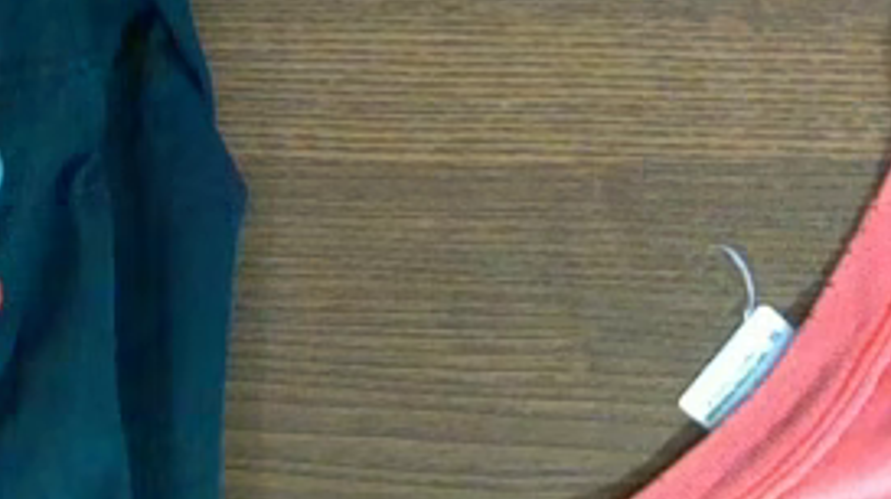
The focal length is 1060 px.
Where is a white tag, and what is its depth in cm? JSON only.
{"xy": [745, 357], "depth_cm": 25.3}
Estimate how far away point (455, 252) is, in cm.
26.1
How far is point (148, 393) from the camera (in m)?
0.243
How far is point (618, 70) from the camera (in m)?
0.261
